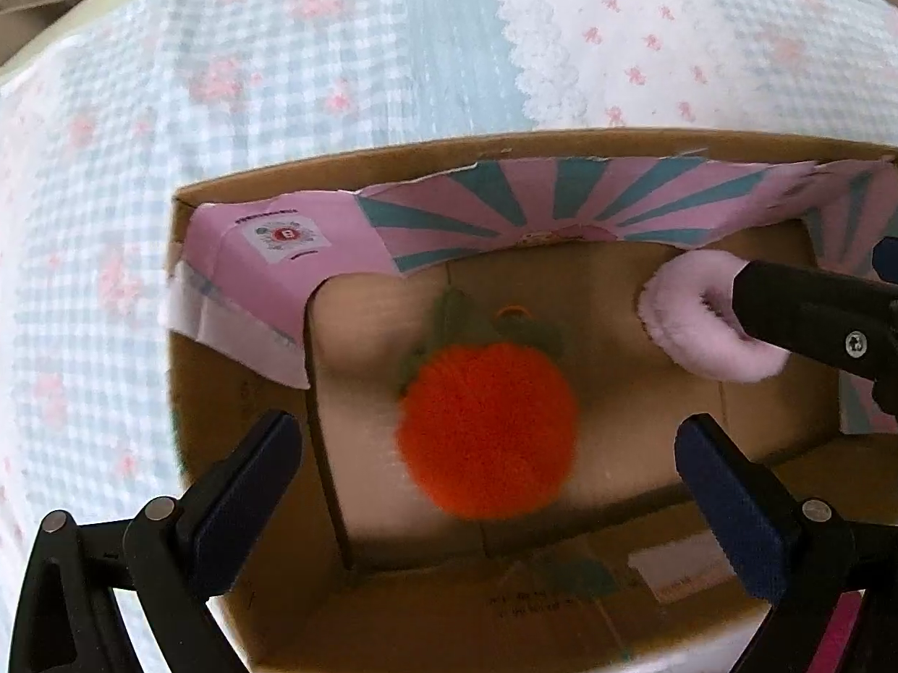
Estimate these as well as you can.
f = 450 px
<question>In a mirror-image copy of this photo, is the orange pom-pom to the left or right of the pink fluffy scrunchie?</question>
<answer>Right</answer>
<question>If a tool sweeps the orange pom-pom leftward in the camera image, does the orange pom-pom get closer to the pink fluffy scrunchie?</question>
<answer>No</answer>
